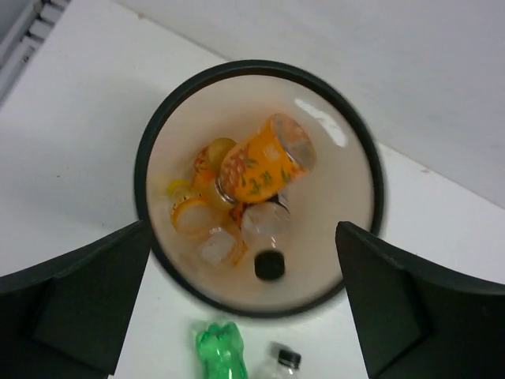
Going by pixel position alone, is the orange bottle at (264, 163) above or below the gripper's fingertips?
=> above
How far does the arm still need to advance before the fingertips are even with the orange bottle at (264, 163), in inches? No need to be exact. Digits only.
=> 5
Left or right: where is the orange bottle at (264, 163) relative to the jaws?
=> right
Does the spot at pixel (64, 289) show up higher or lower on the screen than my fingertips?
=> lower
